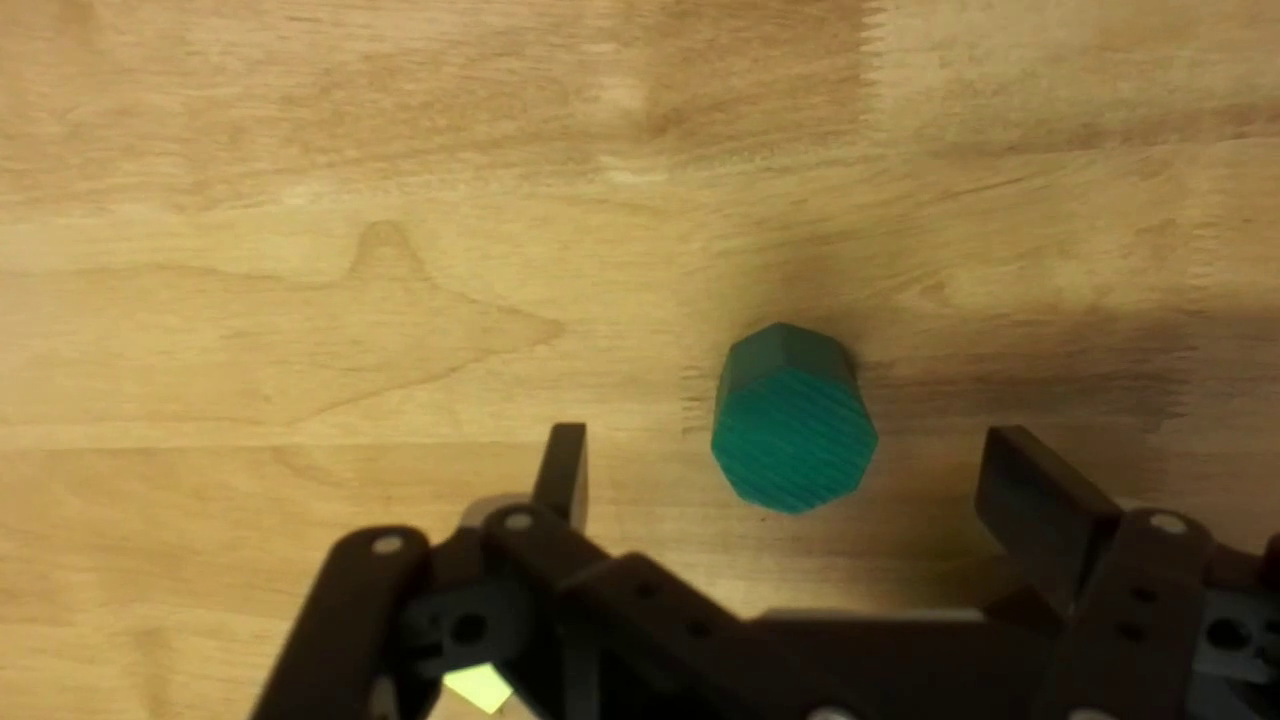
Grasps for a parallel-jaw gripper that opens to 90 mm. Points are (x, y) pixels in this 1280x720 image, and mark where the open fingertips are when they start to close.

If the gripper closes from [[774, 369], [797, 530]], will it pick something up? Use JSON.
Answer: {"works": false, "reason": "finger_hits_object"}

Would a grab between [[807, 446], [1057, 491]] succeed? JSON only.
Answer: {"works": false, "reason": "finger_hits_object"}

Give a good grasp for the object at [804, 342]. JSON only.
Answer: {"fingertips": [[681, 408], [902, 385]]}

